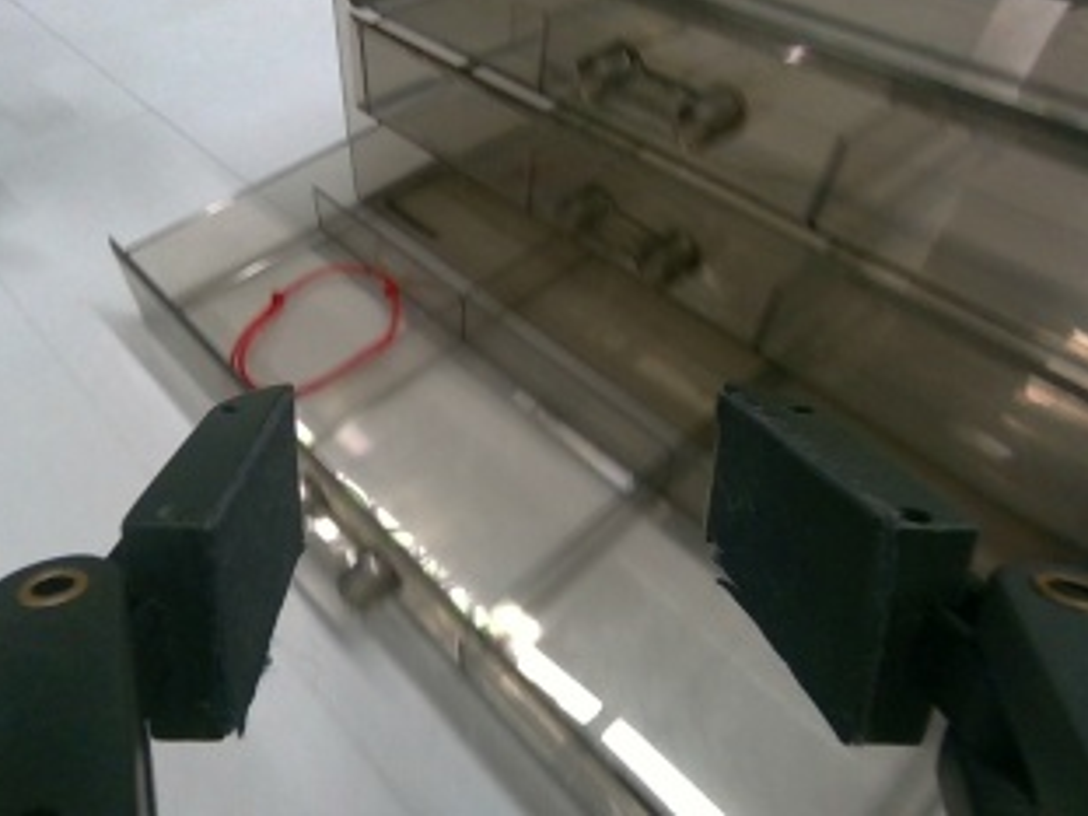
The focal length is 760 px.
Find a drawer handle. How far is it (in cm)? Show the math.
Position in the image: (624, 89)
Edges: (578, 62), (736, 128)
Apparent span = sqrt((736 - 578)^2 + (128 - 62)^2) = 171 px
Real span ≈ 3.5 cm
Depth = focal length * real span / apparent span = 760 * 3.5 / 171 = 15.6 cm
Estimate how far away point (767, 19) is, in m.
0.13
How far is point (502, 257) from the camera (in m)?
0.25
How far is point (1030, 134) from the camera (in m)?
0.11
